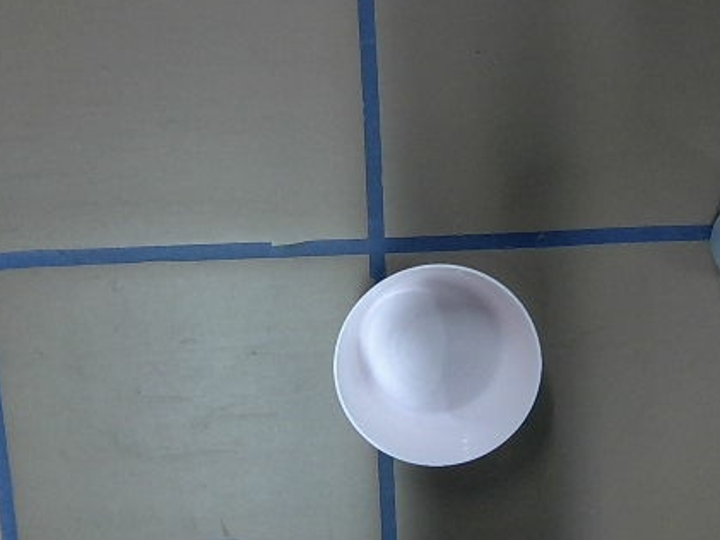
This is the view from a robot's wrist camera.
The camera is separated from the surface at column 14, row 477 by 50.9 cm.
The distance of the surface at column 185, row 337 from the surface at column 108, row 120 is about 13.6 cm.
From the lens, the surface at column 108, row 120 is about 47.3 cm away.
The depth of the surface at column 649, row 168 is 47.1 cm.
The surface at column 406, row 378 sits 49.1 cm from the camera.
